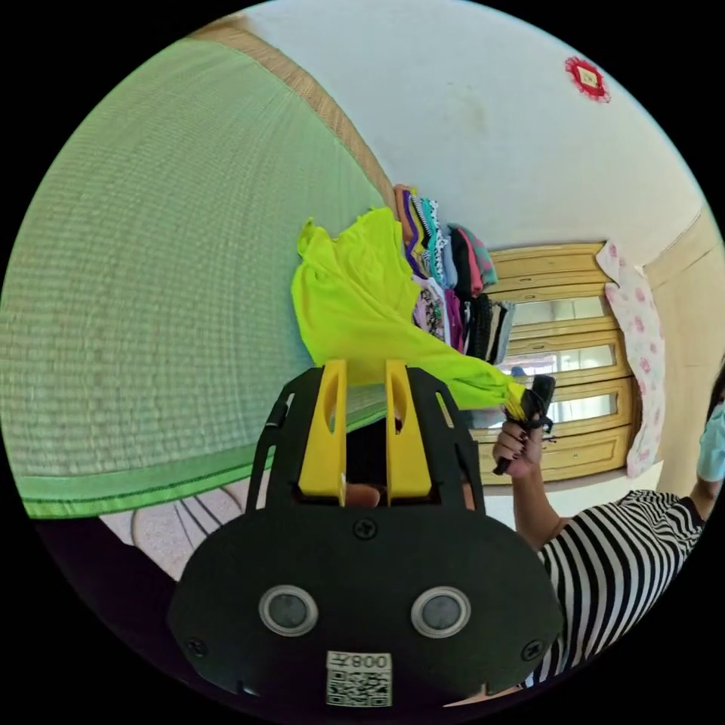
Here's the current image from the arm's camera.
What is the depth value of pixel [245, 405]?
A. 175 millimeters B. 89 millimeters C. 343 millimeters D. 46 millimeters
A. 175 millimeters
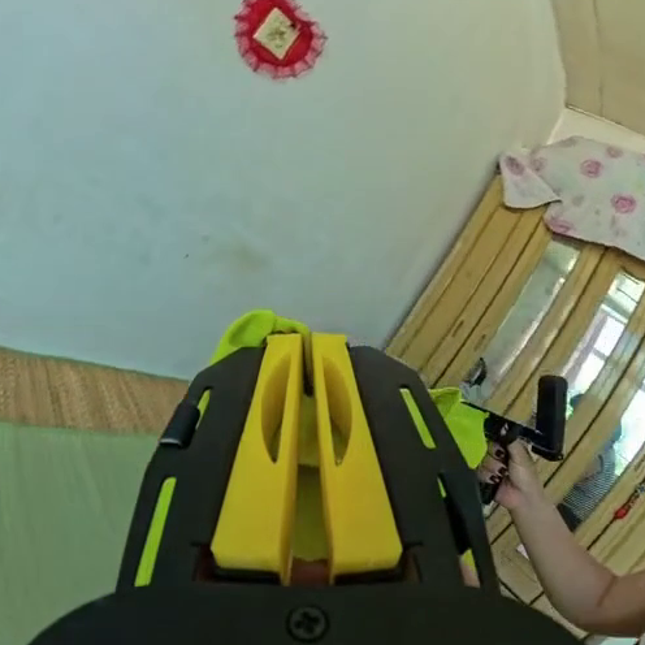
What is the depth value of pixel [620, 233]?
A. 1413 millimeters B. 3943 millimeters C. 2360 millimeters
A. 1413 millimeters
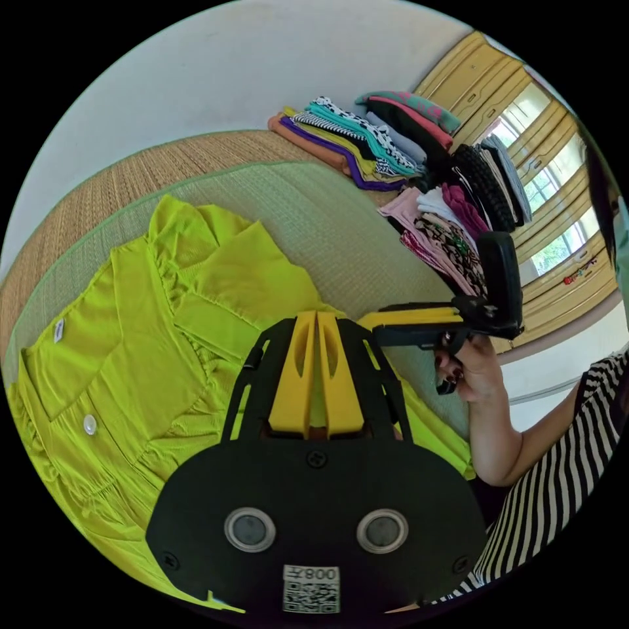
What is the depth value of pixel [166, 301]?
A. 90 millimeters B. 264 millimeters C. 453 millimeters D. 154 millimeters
D. 154 millimeters
